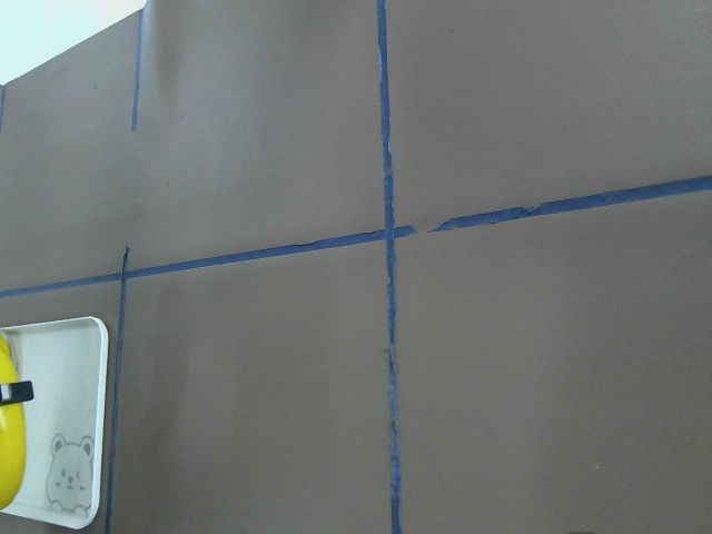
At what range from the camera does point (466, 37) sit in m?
0.48

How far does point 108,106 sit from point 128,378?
1.340 feet

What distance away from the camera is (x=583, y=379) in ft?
1.26

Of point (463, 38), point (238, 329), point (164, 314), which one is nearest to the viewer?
point (463, 38)

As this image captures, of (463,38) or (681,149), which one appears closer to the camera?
(681,149)

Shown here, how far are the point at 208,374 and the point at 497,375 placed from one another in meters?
0.33

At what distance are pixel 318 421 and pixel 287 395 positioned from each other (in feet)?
0.15

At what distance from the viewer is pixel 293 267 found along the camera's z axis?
1.784 feet

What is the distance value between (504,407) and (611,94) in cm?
26.3

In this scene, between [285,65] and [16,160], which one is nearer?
[285,65]

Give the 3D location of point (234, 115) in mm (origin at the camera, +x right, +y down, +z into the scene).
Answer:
(-150, -183, 625)

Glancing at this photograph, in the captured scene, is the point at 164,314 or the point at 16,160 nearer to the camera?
the point at 164,314

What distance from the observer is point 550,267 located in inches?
16.13

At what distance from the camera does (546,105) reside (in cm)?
43.0

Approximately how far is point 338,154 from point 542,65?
20.9cm

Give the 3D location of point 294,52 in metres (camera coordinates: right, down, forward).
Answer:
(-0.072, -0.243, 0.589)

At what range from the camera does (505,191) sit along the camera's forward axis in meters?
0.44

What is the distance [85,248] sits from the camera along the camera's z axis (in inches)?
29.48

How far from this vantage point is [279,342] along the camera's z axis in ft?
1.76

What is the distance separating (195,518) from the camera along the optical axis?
56.2 centimetres

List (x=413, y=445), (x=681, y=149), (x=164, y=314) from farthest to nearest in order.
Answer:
(x=164, y=314), (x=413, y=445), (x=681, y=149)

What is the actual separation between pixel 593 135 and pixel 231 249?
15.37 inches

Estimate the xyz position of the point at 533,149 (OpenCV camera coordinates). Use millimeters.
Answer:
(147, -97, 430)
